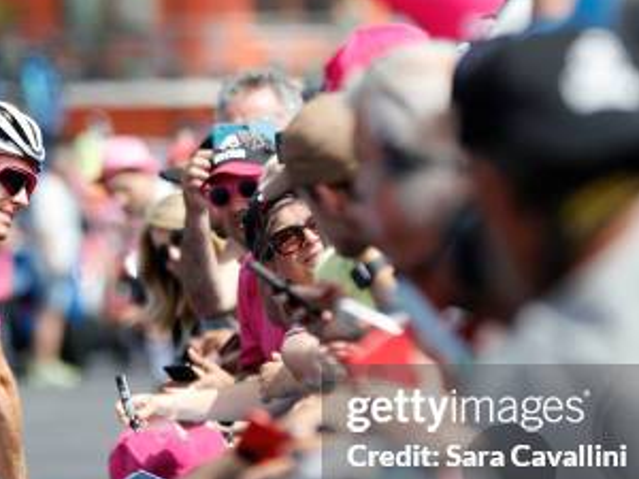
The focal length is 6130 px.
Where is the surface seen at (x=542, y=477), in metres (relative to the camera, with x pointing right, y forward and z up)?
(0.25, 7.02, -0.27)

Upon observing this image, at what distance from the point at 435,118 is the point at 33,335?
47039 millimetres

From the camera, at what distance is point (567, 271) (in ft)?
22.3

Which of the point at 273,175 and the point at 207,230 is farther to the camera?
the point at 207,230

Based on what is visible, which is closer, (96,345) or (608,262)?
(608,262)

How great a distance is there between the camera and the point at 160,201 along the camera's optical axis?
22.1 meters

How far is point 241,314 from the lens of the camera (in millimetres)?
16514

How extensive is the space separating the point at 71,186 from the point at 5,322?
1238 centimetres

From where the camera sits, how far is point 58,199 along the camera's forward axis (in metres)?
54.8

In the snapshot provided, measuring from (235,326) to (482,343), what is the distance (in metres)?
11.3

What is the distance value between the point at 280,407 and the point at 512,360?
3127mm

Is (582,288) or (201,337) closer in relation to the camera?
(582,288)

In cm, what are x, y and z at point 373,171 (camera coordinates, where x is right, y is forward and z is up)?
(7, 801, 9)

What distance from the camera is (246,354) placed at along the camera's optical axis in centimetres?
1611

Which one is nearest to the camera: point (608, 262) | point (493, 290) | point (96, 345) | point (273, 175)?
point (608, 262)

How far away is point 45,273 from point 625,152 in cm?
4739

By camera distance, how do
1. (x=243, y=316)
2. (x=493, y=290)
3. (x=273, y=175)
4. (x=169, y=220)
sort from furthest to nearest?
(x=169, y=220)
(x=243, y=316)
(x=273, y=175)
(x=493, y=290)

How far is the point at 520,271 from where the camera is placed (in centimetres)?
694

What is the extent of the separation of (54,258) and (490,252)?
46.4 meters

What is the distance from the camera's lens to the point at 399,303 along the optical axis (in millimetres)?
8511

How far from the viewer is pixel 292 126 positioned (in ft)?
32.5

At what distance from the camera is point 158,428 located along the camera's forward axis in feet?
43.4

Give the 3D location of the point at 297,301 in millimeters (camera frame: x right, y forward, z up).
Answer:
(-35, 9602, -97)
